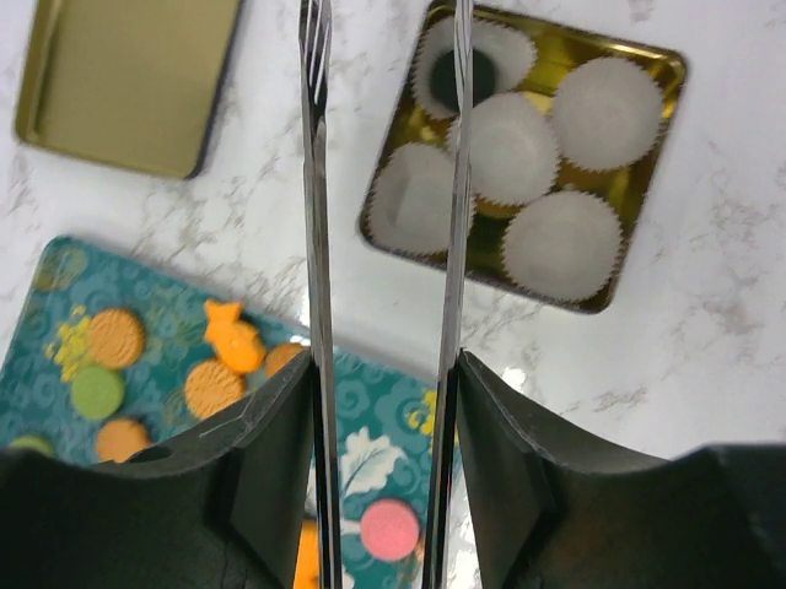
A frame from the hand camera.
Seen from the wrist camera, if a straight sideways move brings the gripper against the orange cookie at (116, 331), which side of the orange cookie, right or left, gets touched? right
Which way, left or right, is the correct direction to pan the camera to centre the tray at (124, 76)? left
